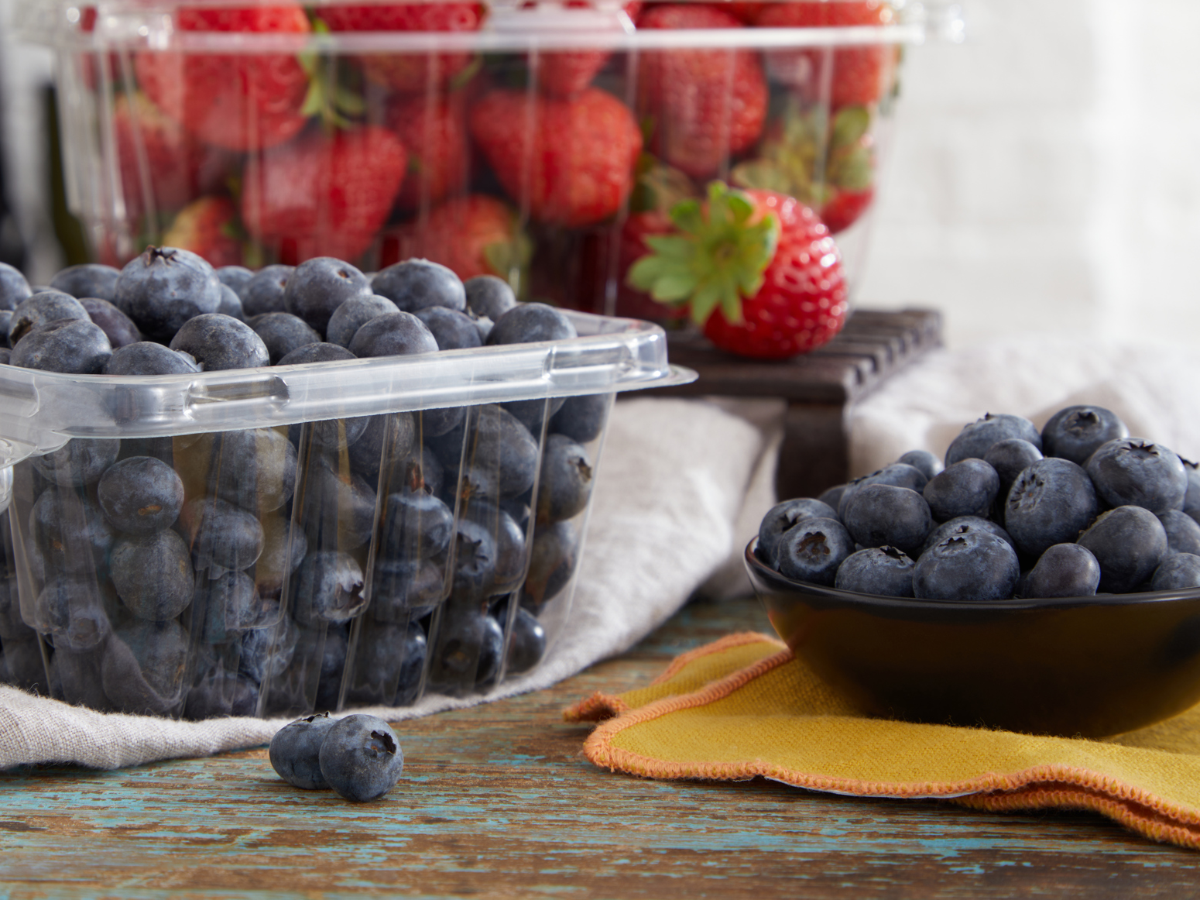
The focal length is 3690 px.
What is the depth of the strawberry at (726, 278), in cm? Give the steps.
Edges: (628, 271), (845, 273)
True size ~ 5.0 cm
Apparent size = sqrt((845 - 628)**2 + (273 - 271)**2) = 217 px
Depth = focal length * true size / apparent size = 3690 * 5.0 / 217 = 85.0 cm
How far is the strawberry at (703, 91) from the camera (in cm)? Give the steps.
Edges: (700, 3), (700, 178)
True size ~ 4.2 cm
Apparent size = 178 - 3 = 175 px
Depth = focal length * true size / apparent size = 3690 * 4.2 / 175 = 88.6 cm
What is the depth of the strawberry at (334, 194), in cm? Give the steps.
Edges: (243, 179), (403, 178)
True size ~ 3.8 cm
Apparent size = sqrt((403 - 243)**2 + (179 - 178)**2) = 160 px
Depth = focal length * true size / apparent size = 3690 * 3.8 / 160 = 87.6 cm
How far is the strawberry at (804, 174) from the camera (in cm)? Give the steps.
Edges: (731, 172), (875, 172)
True size ~ 3.6 cm
Apparent size = 875 - 731 = 144 px
Depth = focal length * true size / apparent size = 3690 * 3.6 / 144 = 92.2 cm
